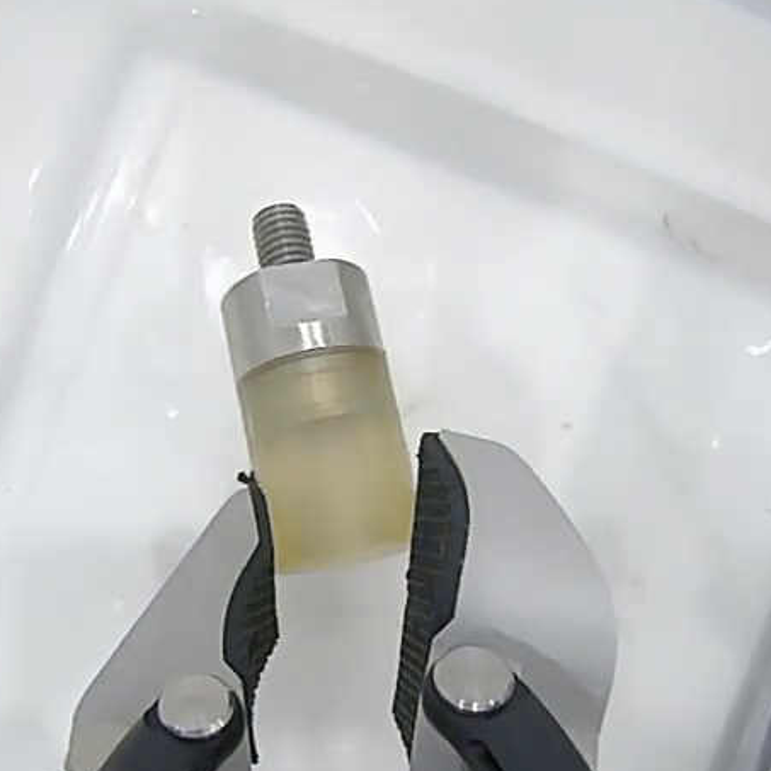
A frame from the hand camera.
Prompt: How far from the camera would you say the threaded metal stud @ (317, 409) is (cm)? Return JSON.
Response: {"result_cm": 12.0}

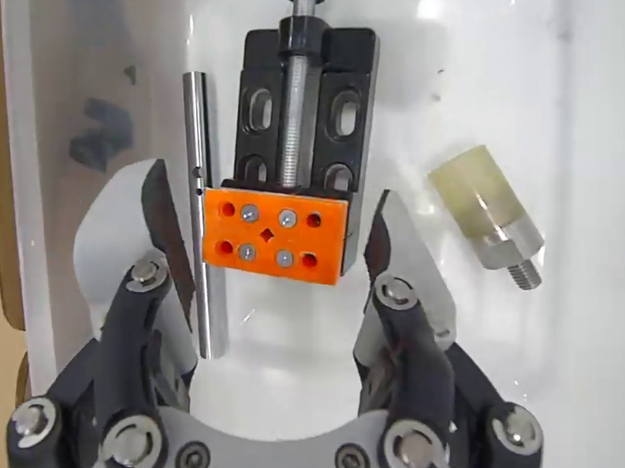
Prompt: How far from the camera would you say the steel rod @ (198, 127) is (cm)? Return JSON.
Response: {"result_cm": 19.3}

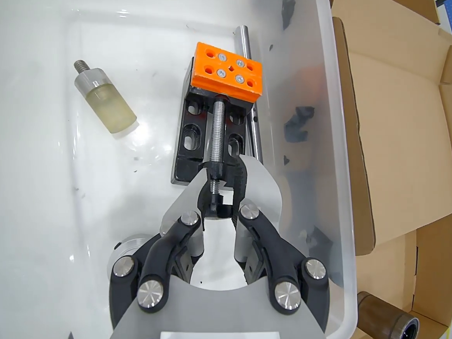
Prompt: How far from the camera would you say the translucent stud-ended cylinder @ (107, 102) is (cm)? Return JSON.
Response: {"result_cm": 14.4}

